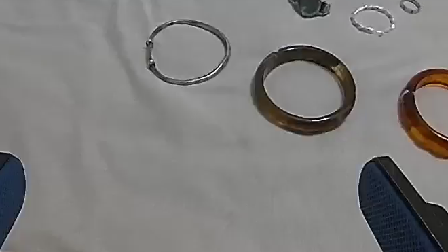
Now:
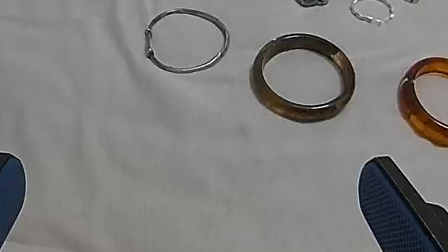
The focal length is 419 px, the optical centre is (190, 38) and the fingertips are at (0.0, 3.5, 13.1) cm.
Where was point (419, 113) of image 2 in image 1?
[420, 125]
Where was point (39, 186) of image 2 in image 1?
[37, 195]
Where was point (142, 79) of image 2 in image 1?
[143, 90]
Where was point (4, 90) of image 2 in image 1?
[3, 99]
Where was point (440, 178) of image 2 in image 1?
[441, 190]
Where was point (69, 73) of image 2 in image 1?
[69, 82]
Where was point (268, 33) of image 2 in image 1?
[269, 44]
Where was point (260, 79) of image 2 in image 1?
[262, 91]
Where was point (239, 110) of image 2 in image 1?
[240, 122]
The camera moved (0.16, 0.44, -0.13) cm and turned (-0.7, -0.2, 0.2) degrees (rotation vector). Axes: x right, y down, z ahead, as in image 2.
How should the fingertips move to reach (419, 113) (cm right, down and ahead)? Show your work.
Same point in image 1: (420, 125)
Lens distortion: too large to triangulate
Depth by eye ≈ 25.5 cm
Right of the camera ≈ 15.8 cm
Down from the camera ≈ 5.2 cm
Offset = (right, down, depth) - fingertips = (15.8, 5.2, 25.5) - (0.0, 3.5, 13.1) = (15.8, 1.7, 12.4) cm
If I closed now, would that point be between the fingertips? no
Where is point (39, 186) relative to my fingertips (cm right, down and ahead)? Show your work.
Same point in image 1: (37, 195)
Lens distortion: too large to triangulate
Depth by eye ≈ 25.1 cm
Right of the camera ≈ -10.0 cm
Down from the camera ≈ 9.7 cm
Offset = (right, down, depth) - fingertips = (-10.0, 9.7, 25.1) - (0.0, 3.5, 13.1) = (-10.0, 6.2, 12.0) cm
If I closed now, would that point be between the fingertips? no
